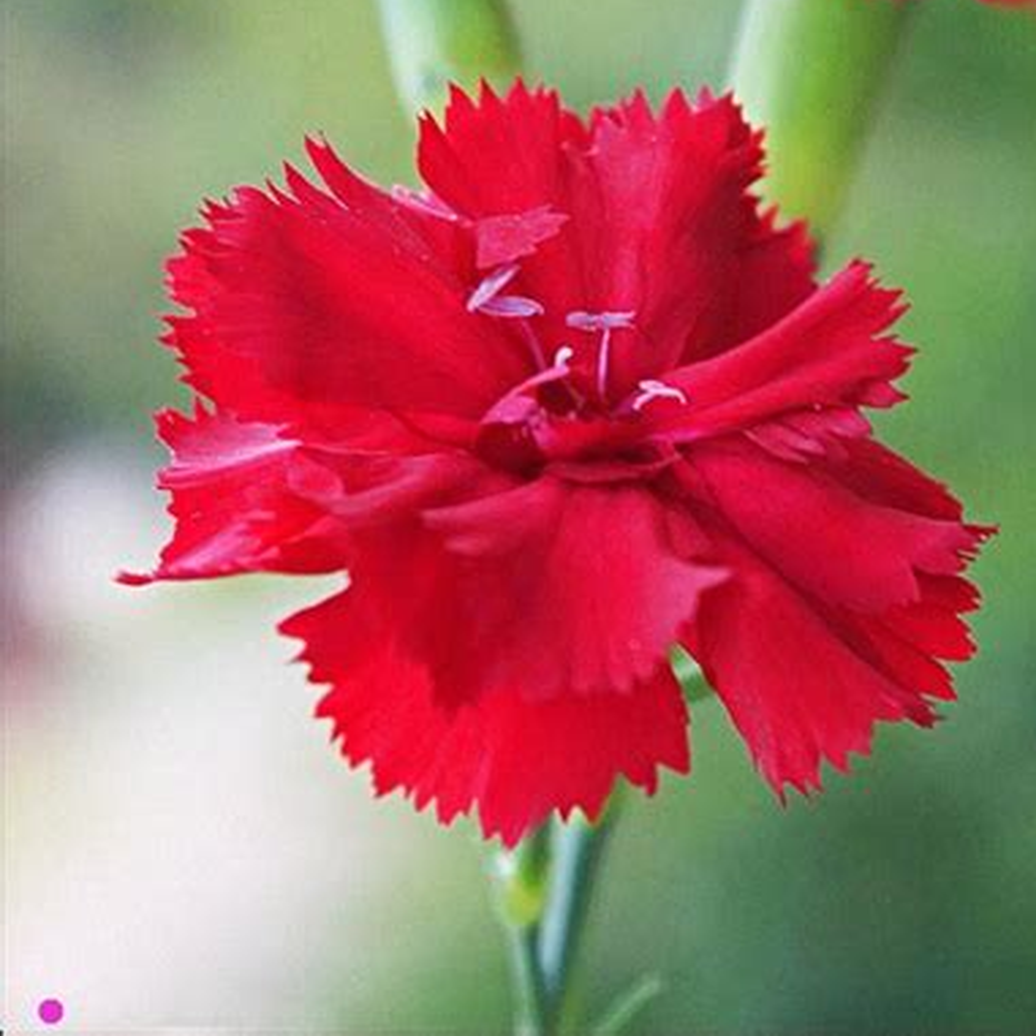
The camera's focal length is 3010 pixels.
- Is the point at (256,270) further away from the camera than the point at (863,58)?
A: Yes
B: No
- B
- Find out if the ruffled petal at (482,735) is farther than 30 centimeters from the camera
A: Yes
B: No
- B
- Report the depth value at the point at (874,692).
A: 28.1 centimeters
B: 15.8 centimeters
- B
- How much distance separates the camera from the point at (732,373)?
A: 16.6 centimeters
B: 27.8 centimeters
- A
